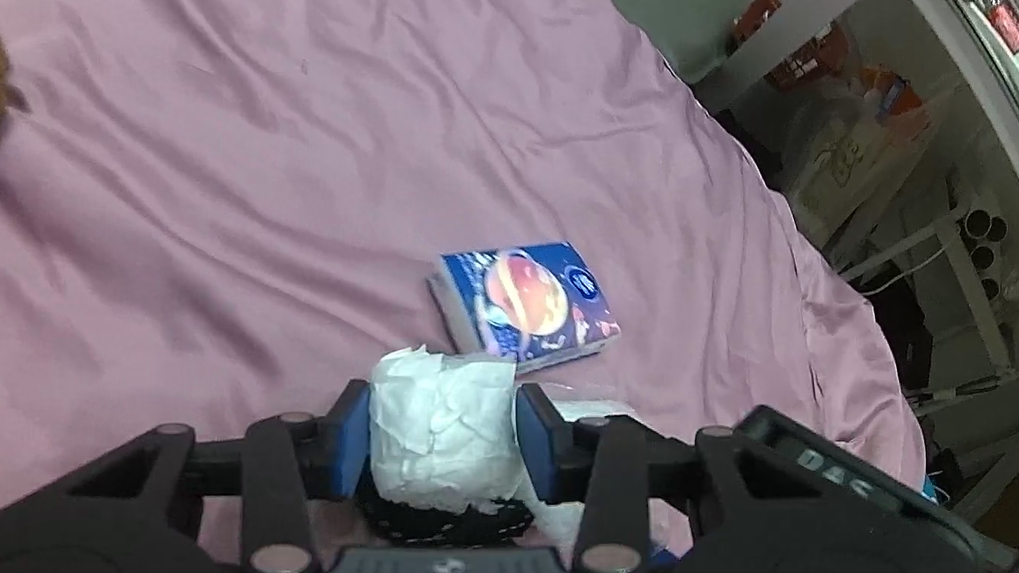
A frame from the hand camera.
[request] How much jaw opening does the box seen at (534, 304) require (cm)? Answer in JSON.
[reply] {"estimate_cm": 5.0}
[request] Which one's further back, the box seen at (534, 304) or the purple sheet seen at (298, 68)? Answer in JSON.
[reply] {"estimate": "purple sheet"}
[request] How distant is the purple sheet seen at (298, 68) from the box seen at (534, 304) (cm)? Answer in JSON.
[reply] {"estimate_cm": 15.8}
